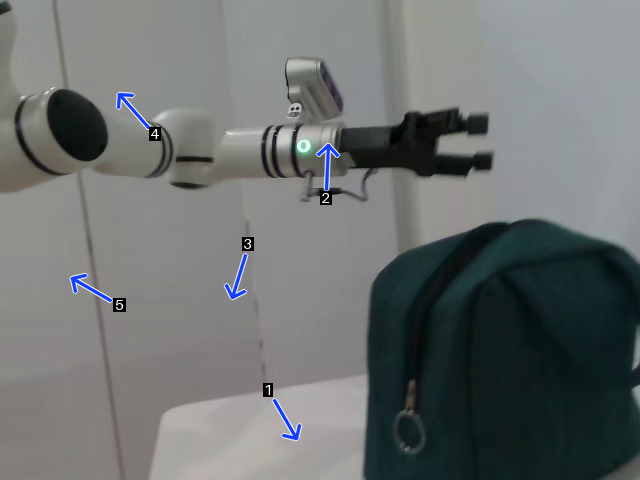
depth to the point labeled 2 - 2 feet
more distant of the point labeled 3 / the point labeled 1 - The point labeled 3
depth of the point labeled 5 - 5 feet
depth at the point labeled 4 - 5 feet
